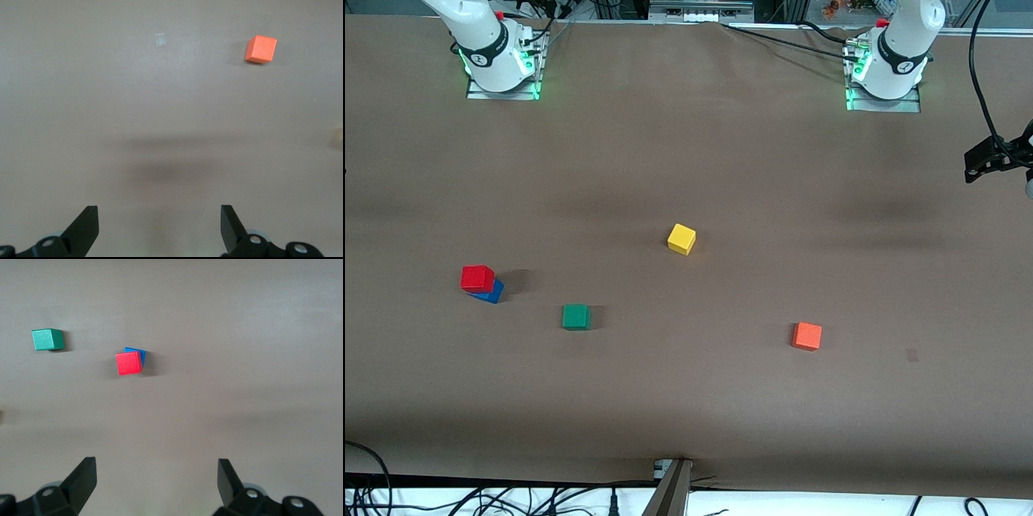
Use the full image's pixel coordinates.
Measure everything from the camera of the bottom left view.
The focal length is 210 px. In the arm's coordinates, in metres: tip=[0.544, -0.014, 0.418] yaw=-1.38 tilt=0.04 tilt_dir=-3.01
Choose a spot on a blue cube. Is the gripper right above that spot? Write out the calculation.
Blue cube: pixel (143, 357)
Going straight down, the gripper lands at: (167, 386)
Error right in the picture ≈ -0.060 m
Error up in the picture ≈ 0.082 m
Picture right, in the arm's axes = (cos(yaw), sin(yaw)) = (cos(-1.38), sin(-1.38)) = (0.190, -0.982)
Picture up, in the arm's axes = (-sin(yaw), cos(yaw)) = (0.982, 0.190)
Move = error right × picture right + error up × picture up = -0.060 × (0.190, -0.982) + 0.082 × (0.982, 0.190) = (0.069, 0.074) m
New position = tip + move = (0.544, -0.014) + (0.069, 0.074) = (0.613, 0.060) m
Length of the move = √(0.069² + 0.074²) = 0.101 m
Lined up (within 0.02 m)? 0.101 ≥ 0.02, so no
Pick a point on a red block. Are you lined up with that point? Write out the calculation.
Red block: pixel (129, 363)
Going straight down, the gripper lands at: (167, 386)
Error right in the picture ≈ -0.086 m
Error up in the picture ≈ 0.067 m
Picture right, in the arm's axes = (cos(yaw), sin(yaw)) = (cos(-1.38), sin(-1.38)) = (0.190, -0.982)
Picture up, in the arm's axes = (-sin(yaw), cos(yaw)) = (0.982, 0.190)
Move = error right × picture right + error up × picture up = -0.086 × (0.190, -0.982) + 0.067 × (0.982, 0.190) = (0.049, 0.097) m
New position = tip + move = (0.544, -0.014) + (0.049, 0.097) = (0.593, 0.083) m
Length of the move = √(0.049² + 0.097²) = 0.109 m
Lined up (within 0.02 m)? 0.109 ≥ 0.02, so no
